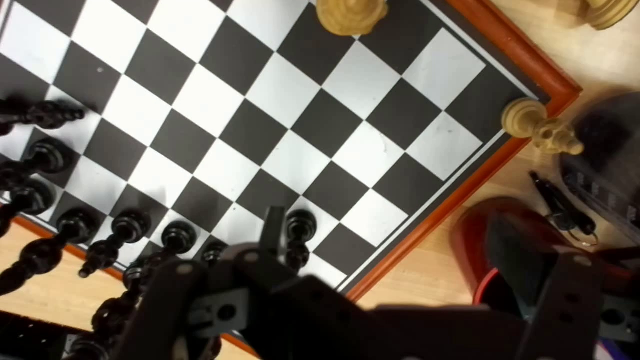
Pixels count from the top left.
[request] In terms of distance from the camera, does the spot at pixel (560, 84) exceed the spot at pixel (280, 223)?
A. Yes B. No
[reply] A
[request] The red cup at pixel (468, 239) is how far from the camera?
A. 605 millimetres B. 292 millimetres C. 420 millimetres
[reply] B
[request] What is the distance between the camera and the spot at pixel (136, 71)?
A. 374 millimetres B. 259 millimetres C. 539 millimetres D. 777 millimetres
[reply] B
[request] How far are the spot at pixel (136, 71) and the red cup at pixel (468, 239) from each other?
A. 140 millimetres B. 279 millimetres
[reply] B
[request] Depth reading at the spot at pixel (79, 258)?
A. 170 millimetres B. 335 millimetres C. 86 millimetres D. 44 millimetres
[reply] B
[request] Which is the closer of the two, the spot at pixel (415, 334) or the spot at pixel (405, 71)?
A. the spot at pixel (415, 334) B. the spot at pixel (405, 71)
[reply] A
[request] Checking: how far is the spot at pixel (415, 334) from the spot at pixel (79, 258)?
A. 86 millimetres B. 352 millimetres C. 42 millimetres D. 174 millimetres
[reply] B
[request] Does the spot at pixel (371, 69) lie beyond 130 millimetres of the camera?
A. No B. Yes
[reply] B
